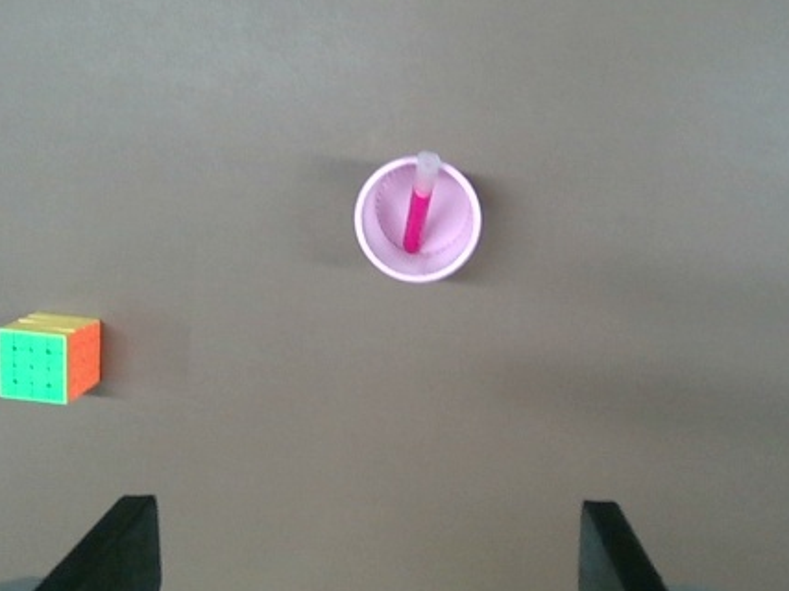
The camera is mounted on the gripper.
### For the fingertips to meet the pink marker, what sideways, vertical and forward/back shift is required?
Right 20 millimeters / up 112 millimeters / forward 346 millimeters.

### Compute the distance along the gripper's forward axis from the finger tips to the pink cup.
394 millimeters.

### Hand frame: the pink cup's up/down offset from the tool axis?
Up 47 millimeters.

